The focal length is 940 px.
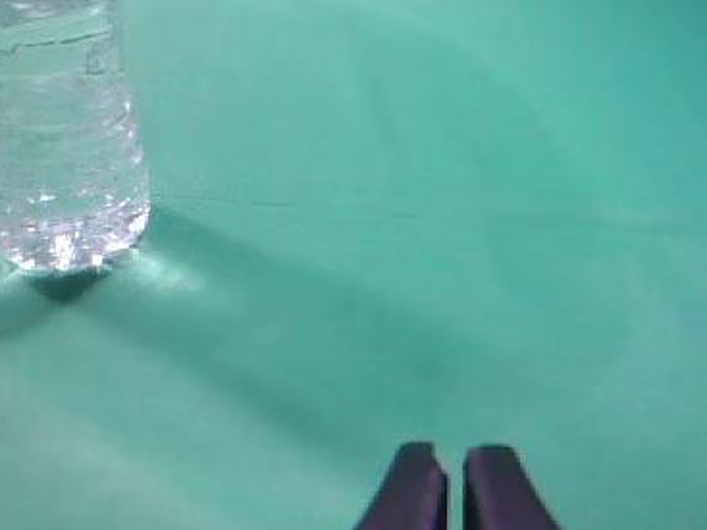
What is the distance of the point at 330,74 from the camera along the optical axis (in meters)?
0.482

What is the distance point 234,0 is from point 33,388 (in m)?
0.300

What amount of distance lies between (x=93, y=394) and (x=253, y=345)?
0.172ft

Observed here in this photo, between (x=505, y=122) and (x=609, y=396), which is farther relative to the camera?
(x=505, y=122)

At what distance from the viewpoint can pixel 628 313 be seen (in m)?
0.339

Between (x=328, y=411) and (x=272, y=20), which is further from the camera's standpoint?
(x=272, y=20)

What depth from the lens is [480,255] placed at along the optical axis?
367 mm

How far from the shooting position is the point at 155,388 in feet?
1.049

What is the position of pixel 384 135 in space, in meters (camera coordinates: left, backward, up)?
(-0.014, -0.435, 0.060)

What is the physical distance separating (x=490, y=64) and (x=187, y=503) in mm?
291

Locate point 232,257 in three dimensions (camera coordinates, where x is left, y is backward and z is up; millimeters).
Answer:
(46, -370, 3)

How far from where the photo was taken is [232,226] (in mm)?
385

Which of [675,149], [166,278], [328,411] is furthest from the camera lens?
[675,149]

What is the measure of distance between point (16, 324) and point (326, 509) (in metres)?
0.136

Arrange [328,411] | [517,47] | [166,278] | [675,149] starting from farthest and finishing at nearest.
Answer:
1. [517,47]
2. [675,149]
3. [166,278]
4. [328,411]

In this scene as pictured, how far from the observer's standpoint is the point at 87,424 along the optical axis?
30.9 centimetres

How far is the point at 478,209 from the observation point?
390mm

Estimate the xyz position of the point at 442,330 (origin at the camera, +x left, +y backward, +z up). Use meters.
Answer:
(-0.031, -0.336, -0.023)

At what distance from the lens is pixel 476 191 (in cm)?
39.9

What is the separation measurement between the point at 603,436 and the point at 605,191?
0.135 meters

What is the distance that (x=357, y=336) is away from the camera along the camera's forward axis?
335mm

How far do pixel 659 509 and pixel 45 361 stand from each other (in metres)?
0.204

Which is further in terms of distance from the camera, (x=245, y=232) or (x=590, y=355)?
(x=245, y=232)
